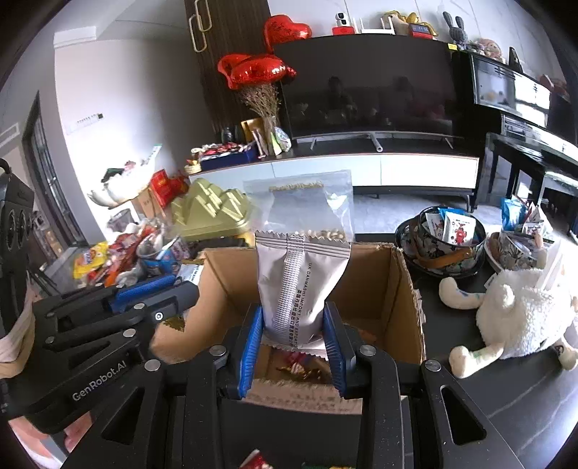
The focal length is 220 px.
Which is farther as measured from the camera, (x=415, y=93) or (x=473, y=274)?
(x=415, y=93)

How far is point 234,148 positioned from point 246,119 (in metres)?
0.29

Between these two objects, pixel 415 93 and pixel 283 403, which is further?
pixel 415 93

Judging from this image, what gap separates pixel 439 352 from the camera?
24.3cm

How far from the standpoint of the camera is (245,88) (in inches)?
44.81

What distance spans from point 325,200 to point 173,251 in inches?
11.20

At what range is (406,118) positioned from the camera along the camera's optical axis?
115.2cm

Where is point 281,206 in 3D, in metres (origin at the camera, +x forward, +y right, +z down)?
(0.411, -0.021, -0.078)

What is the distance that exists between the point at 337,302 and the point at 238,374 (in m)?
0.24

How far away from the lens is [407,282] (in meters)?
0.18

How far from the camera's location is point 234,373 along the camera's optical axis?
68 millimetres

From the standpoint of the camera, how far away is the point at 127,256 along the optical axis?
371 mm

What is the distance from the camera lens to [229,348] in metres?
0.08

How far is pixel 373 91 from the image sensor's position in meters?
1.09

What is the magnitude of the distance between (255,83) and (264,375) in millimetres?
1402

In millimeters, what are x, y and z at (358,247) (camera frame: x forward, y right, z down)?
(230, 70, -1)

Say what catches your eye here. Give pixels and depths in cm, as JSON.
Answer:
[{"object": "grey-white snack pouch", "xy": [302, 281], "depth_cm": 10.6}, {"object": "open cardboard box", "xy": [394, 289], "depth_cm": 22.3}]
